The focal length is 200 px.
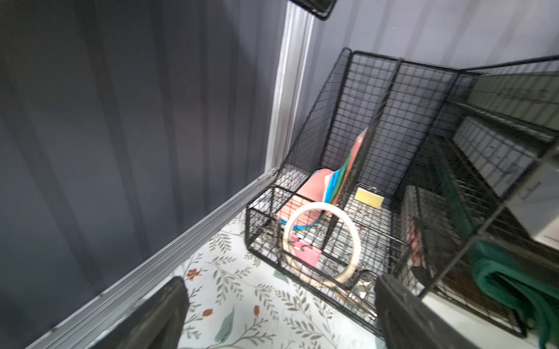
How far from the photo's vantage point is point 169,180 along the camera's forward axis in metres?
0.27

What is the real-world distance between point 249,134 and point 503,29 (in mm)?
432

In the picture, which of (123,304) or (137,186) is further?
(137,186)

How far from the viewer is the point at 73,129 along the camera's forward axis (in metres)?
0.17

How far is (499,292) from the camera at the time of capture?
0.511ft

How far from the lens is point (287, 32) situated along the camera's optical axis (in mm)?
385

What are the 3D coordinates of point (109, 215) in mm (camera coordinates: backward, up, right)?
(-218, -43, -189)

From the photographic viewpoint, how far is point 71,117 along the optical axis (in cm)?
16.4

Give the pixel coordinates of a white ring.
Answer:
(318, 207)

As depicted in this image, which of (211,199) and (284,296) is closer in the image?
(284,296)

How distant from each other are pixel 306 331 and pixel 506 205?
0.19 m

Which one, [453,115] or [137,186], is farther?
[453,115]

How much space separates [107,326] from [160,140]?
7.19 inches

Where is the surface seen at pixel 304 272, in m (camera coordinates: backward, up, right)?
(-0.237, -0.111, 0.031)

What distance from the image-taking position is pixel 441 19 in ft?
1.04

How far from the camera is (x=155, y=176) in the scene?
253mm

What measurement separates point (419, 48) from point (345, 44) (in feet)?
0.42

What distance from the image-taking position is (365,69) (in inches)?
15.27
